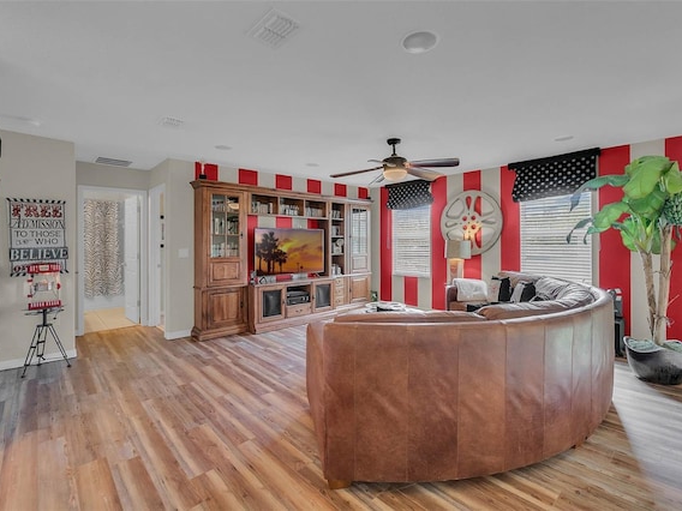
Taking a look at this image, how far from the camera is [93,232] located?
7.23m

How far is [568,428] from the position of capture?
2.07m

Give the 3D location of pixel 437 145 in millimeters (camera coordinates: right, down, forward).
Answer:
(1205, -1360, 4265)

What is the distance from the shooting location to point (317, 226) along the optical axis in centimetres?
667

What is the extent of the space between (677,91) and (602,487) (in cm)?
305

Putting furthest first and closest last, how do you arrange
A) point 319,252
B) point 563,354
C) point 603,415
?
point 319,252, point 603,415, point 563,354

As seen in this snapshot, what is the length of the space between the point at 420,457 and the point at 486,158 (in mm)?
4323

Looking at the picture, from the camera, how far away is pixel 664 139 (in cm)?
390

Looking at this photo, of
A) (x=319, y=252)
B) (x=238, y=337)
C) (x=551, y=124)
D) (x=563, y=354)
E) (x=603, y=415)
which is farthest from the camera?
(x=319, y=252)

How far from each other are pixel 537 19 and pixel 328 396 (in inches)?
92.8

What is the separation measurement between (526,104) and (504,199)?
258 cm

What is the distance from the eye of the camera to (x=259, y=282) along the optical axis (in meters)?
5.47

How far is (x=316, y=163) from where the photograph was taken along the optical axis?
5.33 metres

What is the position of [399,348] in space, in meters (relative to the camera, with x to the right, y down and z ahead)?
(0.30, 0.48, 1.78)

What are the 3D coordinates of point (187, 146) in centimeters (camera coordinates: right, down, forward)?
(-191, -136, 448)

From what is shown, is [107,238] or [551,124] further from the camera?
[107,238]

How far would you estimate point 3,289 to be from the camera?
154 inches

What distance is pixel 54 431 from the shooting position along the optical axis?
2.61m

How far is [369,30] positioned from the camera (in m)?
2.02

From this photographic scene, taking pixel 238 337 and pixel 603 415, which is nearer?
pixel 603 415

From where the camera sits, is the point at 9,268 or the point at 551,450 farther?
the point at 9,268

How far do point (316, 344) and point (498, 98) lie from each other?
99.4 inches

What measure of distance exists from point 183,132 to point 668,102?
15.4 feet
